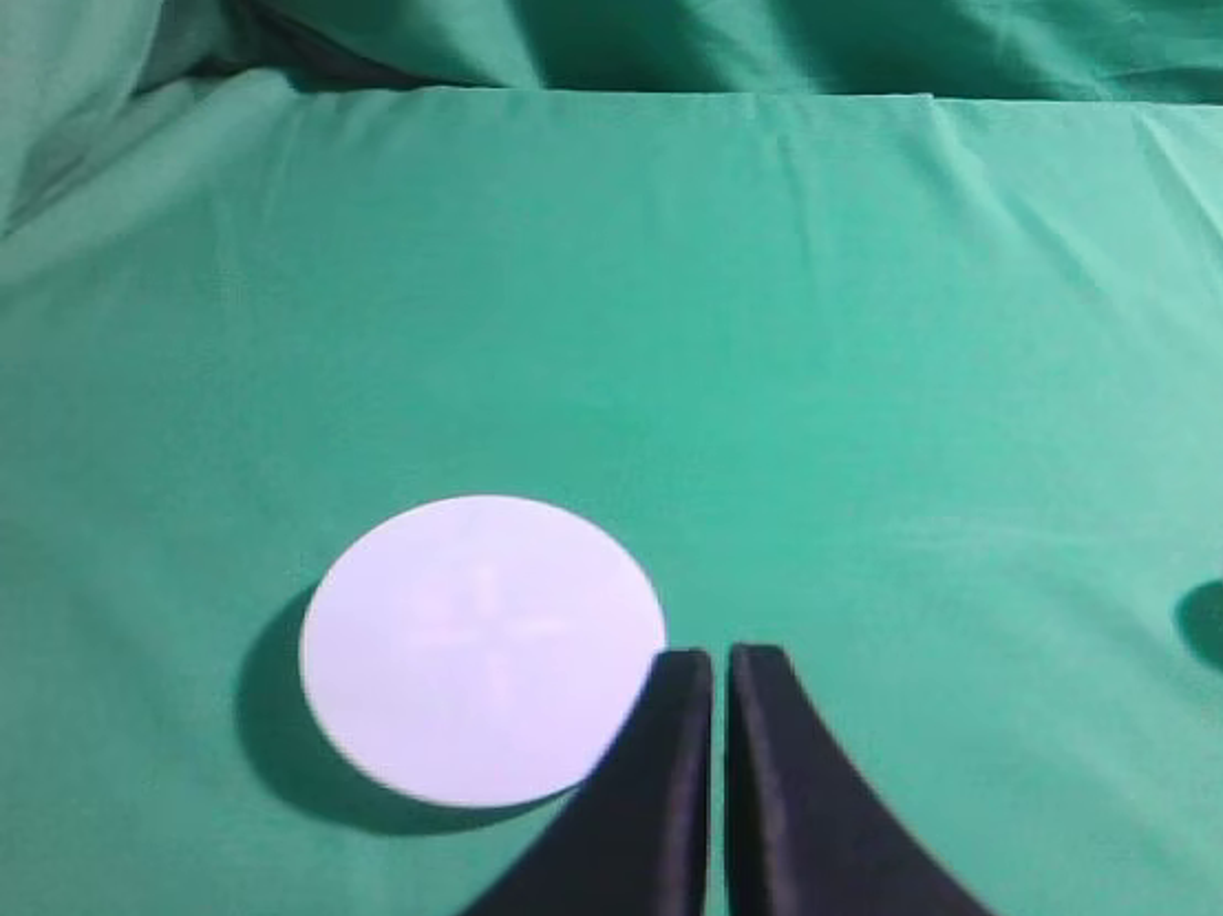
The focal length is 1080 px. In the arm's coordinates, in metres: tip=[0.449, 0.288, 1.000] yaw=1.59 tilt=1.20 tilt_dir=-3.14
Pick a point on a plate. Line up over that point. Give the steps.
Plate: at (482, 647)
Going straight down, the gripper lands: below the image
Offset right in the image ≈ -0.068 m
Offset up in the image ≈ 0.152 m
Image right, in the arm's axes = (cos(yaw), sin(yaw)) = (cos(1.59), sin(1.59)) = (-0.019, 1.000)
Image up, in the arm's axes = (-sin(yaw), cos(yaw)) = (-1.000, -0.019)
Move = offset right · image right + offset up · image up = -0.068 · (-0.019, 1.000) + 0.152 · (-1.000, -0.019) = (-0.151, -0.071) m
Target = tip + move = (0.449, 0.288) + (-0.151, -0.071) = (0.298, 0.217) m
Length of the move = √((-0.151)² + (-0.071)²) = 0.167 m
Already lined up (within 0.02 m)? 0.167 ≥ 0.02, so no
